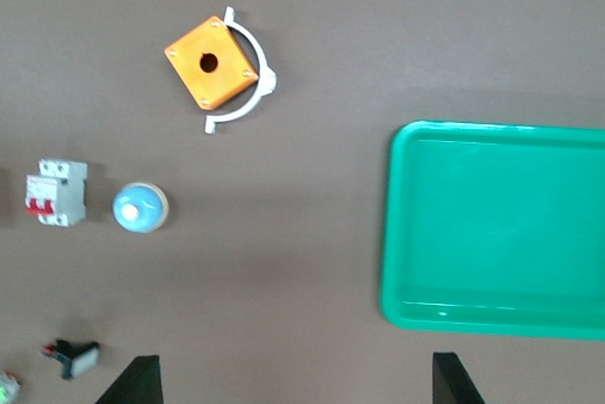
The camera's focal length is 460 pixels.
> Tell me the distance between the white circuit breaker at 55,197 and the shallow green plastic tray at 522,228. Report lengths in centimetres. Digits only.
56.9
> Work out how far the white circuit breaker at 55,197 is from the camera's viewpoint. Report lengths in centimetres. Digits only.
53.6
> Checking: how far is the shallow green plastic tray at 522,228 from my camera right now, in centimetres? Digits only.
58.6
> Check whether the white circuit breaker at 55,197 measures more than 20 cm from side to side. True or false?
False.
